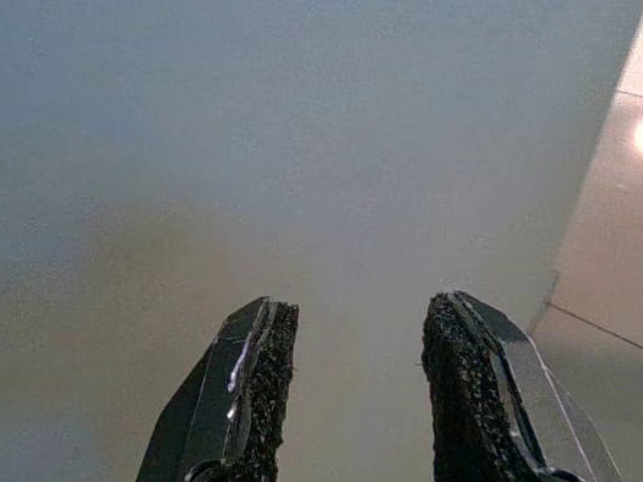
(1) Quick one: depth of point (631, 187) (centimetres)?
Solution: 93.9 cm from the camera.
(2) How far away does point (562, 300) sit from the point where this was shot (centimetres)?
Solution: The camera is 84.9 cm from point (562, 300).
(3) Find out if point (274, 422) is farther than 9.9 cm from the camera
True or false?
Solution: false
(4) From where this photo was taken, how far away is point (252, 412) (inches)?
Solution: About 2.9 in from the camera.
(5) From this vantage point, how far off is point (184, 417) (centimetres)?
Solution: Roughly 7.0 cm.
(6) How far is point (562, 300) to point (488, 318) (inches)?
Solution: I'd say 33.7 in.
